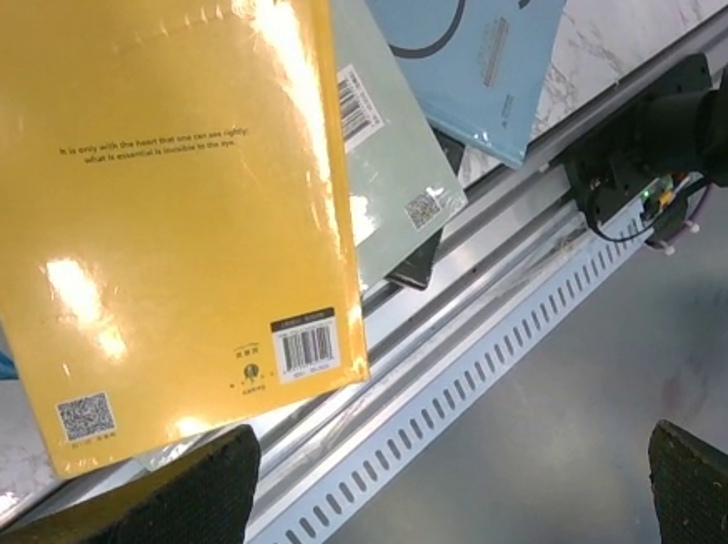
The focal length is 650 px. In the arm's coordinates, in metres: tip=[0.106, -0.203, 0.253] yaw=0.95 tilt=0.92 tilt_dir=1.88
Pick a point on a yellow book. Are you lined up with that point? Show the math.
Yellow book: at (134, 98)
Where the gripper would land if lowered straight down: (204, 329)
Error right in the picture ≈ -0.024 m
Error up in the picture ≈ 0.092 m
Picture right, in the arm's axes = (cos(yaw), sin(yaw)) = (cos(0.95), sin(0.95)) = (0.582, 0.813)
Picture up, in the arm's axes = (-sin(yaw), cos(yaw)) = (-0.813, 0.582)
Move = error right × picture right + error up × picture up = -0.024 × (0.582, 0.813) + 0.092 × (-0.813, 0.582) = (-0.089, 0.034) m
New position = tip + move = (0.106, -0.203) + (-0.089, 0.034) = (0.017, -0.169) m
Distance to move = √((-0.089)² + 0.034²) = 0.095 m
Lined up (within 0.02 m)? 0.095 ≥ 0.02, so no
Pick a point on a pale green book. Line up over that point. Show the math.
Pale green book: at (407, 192)
Where the gripper would land if lowered straight down: (204, 329)
Error right in the picture ≈ 0.110 m
Error up in the picture ≈ 0.061 m
Picture right, in the arm's axes = (cos(yaw), sin(yaw)) = (cos(0.95), sin(0.95)) = (0.582, 0.813)
Picture up, in the arm's axes = (-sin(yaw), cos(yaw)) = (-0.813, 0.582)
Move = error right × picture right + error up × picture up = 0.110 × (0.582, 0.813) + 0.061 × (-0.813, 0.582) = (0.014, 0.125) m
New position = tip + move = (0.106, -0.203) + (0.014, 0.125) = (0.120, -0.078) m
Distance to move = √(0.014² + 0.125²) = 0.126 m
Lined up before moving (within 0.02 m)? 0.126 ≥ 0.02, so no
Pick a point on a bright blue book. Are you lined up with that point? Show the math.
Bright blue book: at (467, 12)
Where the gripper would land if lowered straight down: (204, 329)
Error right in the picture ≈ 0.176 m
Error up in the picture ≈ 0.170 m
Picture right, in the arm's axes = (cos(yaw), sin(yaw)) = (cos(0.95), sin(0.95)) = (0.582, 0.813)
Picture up, in the arm's axes = (-sin(yaw), cos(yaw)) = (-0.813, 0.582)
Move = error right × picture right + error up × picture up = 0.176 × (0.582, 0.813) + 0.170 × (-0.813, 0.582) = (-0.036, 0.242) m
New position = tip + move = (0.106, -0.203) + (-0.036, 0.242) = (0.070, 0.039) m
Distance to move = √((-0.036)² + 0.242²) = 0.245 m
Lined up (within 0.02 m)? 0.245 ≥ 0.02, so no
